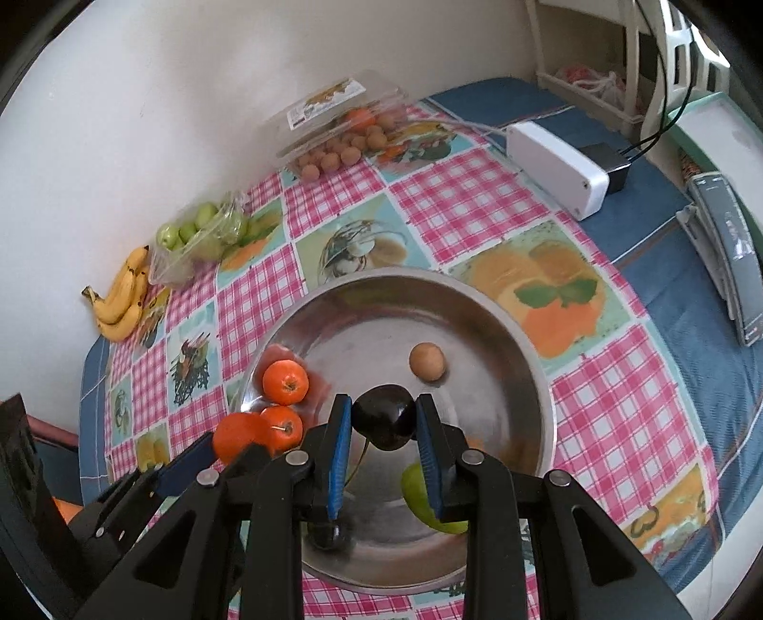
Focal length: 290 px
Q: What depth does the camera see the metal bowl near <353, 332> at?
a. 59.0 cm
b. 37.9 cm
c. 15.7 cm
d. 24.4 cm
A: d.
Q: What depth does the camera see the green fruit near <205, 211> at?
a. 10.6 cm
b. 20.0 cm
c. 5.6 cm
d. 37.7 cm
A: d.
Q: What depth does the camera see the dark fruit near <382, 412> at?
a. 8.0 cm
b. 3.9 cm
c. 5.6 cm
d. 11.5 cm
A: d.
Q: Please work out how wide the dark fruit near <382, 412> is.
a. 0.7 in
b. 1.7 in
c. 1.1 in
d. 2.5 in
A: c.
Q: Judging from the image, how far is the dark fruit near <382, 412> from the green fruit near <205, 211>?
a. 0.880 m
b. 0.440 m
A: b.
